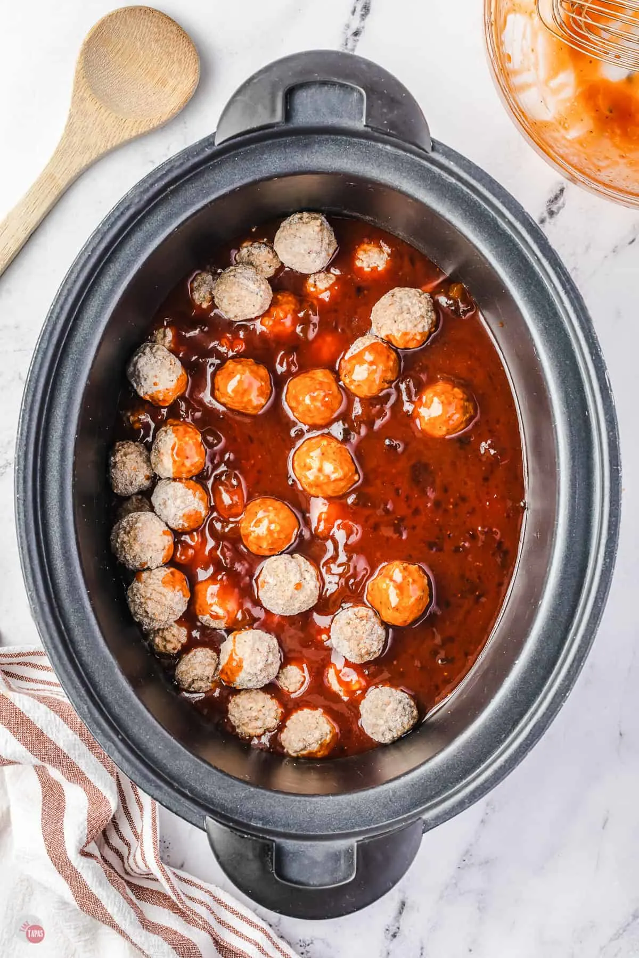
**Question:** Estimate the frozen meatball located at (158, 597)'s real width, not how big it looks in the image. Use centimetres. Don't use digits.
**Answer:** Three centimetres.

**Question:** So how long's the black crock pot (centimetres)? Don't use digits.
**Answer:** Thirty-eight centimetres.

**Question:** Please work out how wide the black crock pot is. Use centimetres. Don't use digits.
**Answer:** Twenty-six centimetres.

